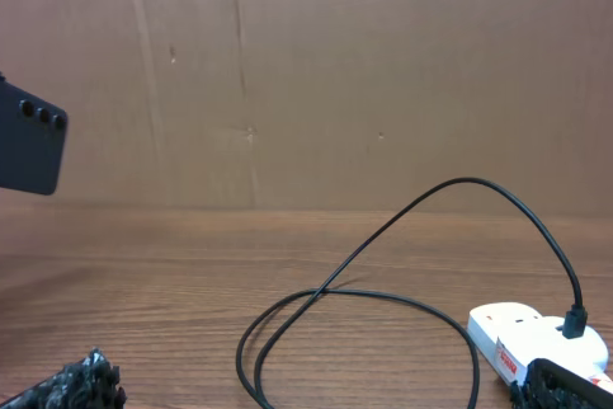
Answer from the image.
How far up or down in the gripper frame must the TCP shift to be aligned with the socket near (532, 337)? 122 millimetres down
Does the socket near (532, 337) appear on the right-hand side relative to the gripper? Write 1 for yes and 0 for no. 1
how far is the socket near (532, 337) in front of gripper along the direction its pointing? 163 millimetres
